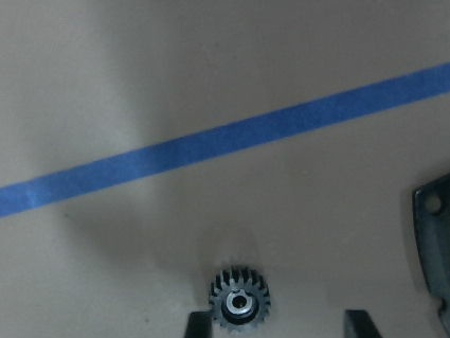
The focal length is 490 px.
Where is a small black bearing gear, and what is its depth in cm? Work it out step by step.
Location: (238, 292)
Edges: (231, 267), (247, 330)
Size in pixels = √((247 − 231)² + (330 − 267)²) = 65 px
Actual size ≈ 2.2 cm
Distance from the camera = focal length × actual size ÷ size in pixels = 490 × 2.2 ÷ 65 = 16.6 cm
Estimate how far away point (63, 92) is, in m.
0.16
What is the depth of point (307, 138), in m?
0.17
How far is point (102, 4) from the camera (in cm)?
15.7
